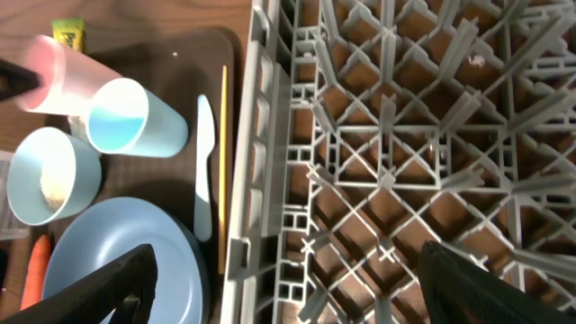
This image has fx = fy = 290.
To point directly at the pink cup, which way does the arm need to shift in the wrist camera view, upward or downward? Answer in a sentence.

To point straight at the pink cup, the robot's hand shifts in its camera picture up.

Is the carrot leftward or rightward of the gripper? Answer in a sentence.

The lateral correction needed for the carrot is to the left.

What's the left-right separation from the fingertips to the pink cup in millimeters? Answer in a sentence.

The off-center distance of the pink cup from the gripper centerline is 213mm left.

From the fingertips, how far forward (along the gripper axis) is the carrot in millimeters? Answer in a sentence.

Moving straight along its axis, the tool tip reaches the level of the carrot after 223mm.

